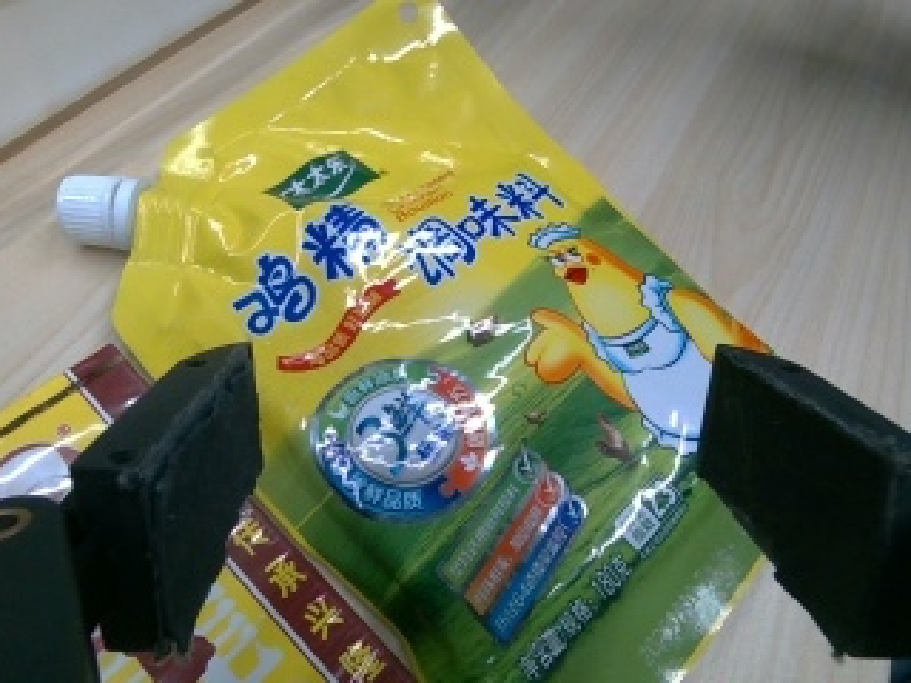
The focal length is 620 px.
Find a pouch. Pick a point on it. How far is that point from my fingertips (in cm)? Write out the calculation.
Where the fingertips would meet: pixel (479, 382), depth ≈ 11.4 cm
Pouch: pixel (436, 325), depth ≈ 16.3 cm
Forward = object depth - fingertip depth = 16.3 - 11.4 = 4.9 cm
Right of the fingertips ≈ -0.7 cm
Down from the fingertips ≈ -1.2 cm
Total distance = √(forward² + right² + down²) = √(4.9² + (-0.7)² + (-1.2)²) = 5.1 cm
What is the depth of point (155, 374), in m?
0.157
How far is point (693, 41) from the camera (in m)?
0.297
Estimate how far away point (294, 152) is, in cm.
19.8
